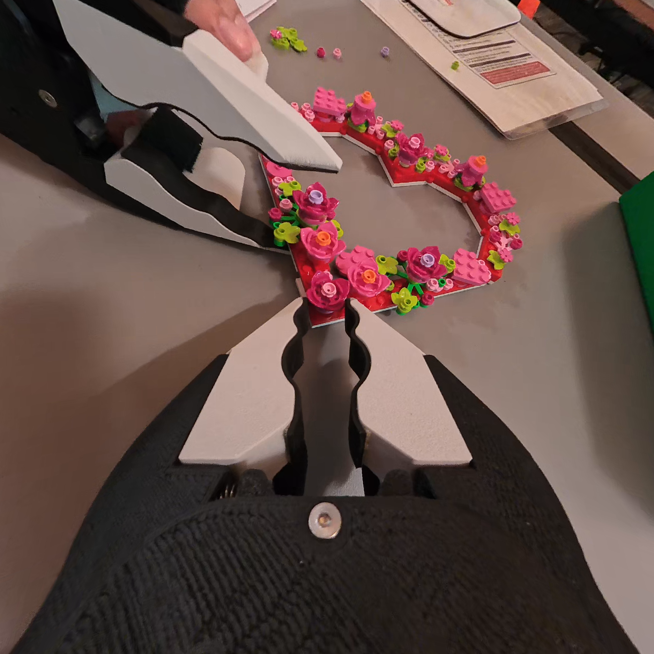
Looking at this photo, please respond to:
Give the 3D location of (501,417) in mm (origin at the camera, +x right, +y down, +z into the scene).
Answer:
(103, 53, 166)

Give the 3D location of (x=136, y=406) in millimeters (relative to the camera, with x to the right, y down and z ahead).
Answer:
(-88, 37, 131)

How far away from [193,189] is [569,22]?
68.91 inches

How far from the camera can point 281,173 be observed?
0.177 meters

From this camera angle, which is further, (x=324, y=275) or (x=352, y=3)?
(x=352, y=3)

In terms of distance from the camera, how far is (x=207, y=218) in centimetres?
15.0

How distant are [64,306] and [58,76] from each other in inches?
3.73

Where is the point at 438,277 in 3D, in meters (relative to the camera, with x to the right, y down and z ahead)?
(0.063, -0.028, 0.159)

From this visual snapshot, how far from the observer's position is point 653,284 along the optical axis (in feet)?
0.723

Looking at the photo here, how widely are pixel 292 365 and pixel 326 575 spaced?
66 mm

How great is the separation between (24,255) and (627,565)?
0.354 metres

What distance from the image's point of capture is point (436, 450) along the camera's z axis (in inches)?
2.59

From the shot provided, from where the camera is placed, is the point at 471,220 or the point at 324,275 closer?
the point at 324,275

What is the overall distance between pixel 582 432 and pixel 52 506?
273 millimetres

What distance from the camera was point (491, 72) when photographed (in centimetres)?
30.2

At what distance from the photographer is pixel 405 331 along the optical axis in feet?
0.569

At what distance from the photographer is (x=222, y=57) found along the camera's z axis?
9.5 cm

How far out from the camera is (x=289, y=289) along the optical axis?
0.549 feet

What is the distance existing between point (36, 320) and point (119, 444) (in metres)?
0.073

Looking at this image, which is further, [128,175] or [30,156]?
[30,156]

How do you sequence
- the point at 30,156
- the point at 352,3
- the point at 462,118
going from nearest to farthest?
the point at 30,156, the point at 462,118, the point at 352,3

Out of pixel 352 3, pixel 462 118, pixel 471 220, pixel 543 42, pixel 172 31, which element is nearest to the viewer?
pixel 172 31

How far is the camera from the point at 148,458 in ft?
0.212
